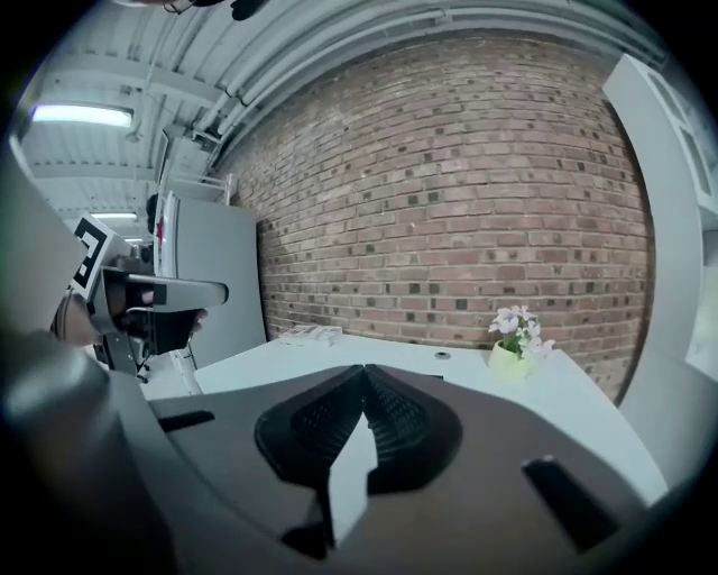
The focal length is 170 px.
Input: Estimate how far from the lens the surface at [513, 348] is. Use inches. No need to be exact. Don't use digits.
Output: Fourteen inches
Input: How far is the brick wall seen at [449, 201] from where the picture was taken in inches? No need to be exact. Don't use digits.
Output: Twenty-two inches
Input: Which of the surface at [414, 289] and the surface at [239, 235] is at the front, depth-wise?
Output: The surface at [414, 289]
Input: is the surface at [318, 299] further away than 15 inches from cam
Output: Yes
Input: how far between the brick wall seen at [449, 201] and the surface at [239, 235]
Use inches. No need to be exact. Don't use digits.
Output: Forty-five inches
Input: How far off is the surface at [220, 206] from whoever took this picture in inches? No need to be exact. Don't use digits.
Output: Thirty inches
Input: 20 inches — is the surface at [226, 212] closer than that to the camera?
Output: No
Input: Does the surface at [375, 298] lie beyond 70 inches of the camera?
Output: No
